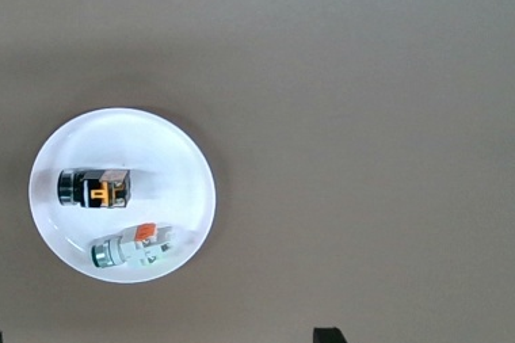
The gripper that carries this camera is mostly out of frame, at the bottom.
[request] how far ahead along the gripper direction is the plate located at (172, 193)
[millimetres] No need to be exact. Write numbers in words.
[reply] three hundred sixty-six millimetres
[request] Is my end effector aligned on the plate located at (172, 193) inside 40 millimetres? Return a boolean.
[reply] true
